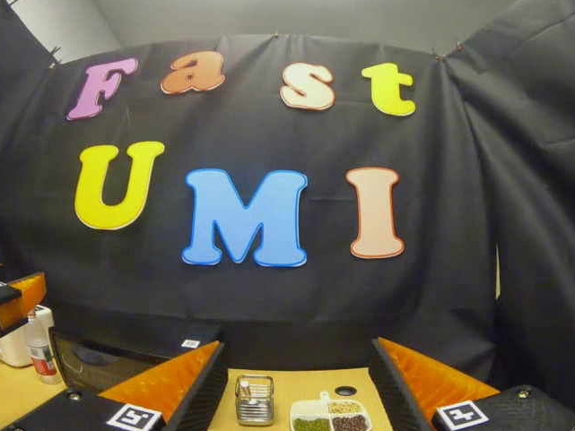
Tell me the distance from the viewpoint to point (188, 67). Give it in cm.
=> 88.3
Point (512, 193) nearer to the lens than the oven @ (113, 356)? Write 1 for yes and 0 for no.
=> 0
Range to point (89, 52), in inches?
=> 70.3
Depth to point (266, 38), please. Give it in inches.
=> 36.9
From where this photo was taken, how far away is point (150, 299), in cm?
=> 71.1
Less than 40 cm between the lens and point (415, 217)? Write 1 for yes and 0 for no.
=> 0
